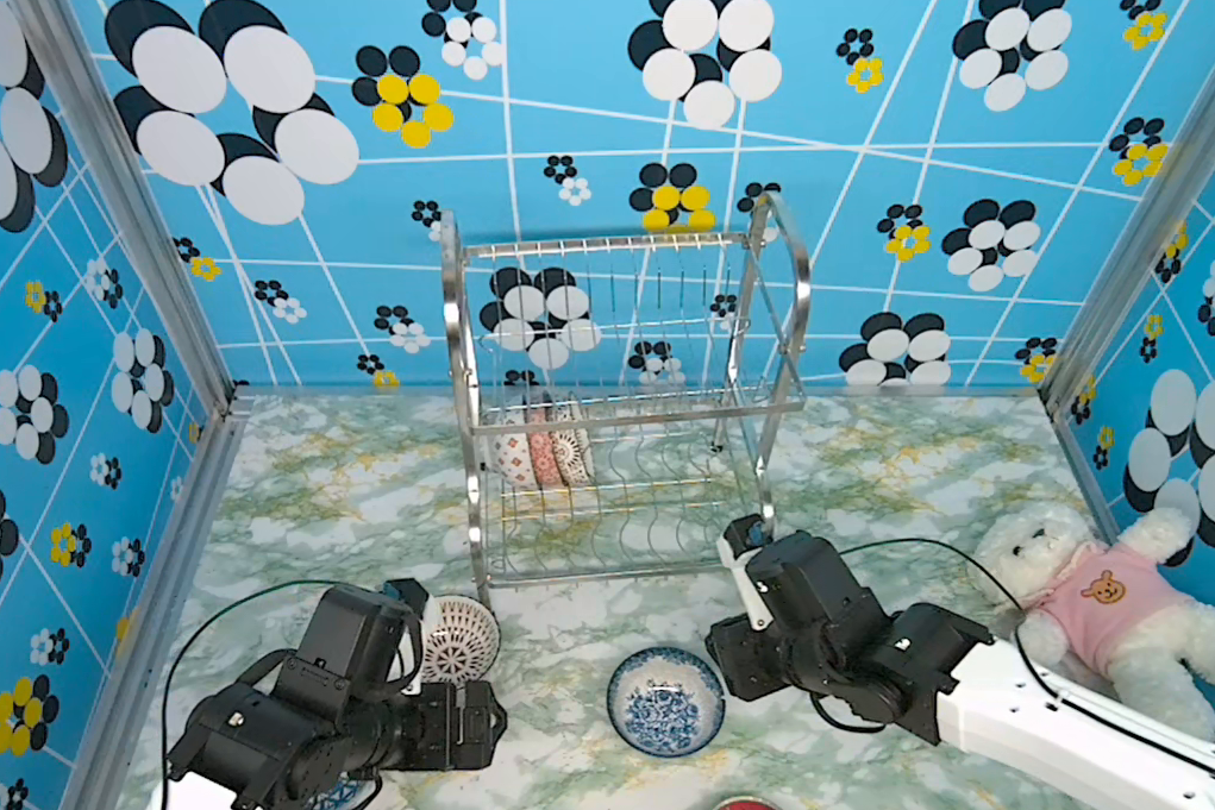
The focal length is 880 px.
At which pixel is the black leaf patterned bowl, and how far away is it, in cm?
(547, 472), 100.2 cm
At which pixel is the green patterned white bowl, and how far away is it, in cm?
(512, 449), 98.8 cm
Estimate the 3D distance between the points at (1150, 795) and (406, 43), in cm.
90.0
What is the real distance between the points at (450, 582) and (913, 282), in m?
0.698
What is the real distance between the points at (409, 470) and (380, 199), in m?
0.339
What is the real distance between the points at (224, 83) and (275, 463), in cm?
46.0
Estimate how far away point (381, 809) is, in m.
0.868
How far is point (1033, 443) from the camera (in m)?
1.163
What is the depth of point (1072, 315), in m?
1.169
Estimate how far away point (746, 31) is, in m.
0.903
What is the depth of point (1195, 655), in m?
0.875
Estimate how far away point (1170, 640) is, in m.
0.882
